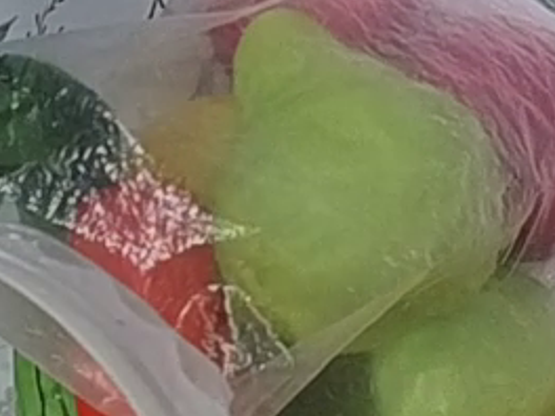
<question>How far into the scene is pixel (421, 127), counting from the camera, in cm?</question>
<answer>15.9</answer>
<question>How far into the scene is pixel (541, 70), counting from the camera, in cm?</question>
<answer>23.4</answer>
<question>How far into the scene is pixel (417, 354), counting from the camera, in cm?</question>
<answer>16.4</answer>
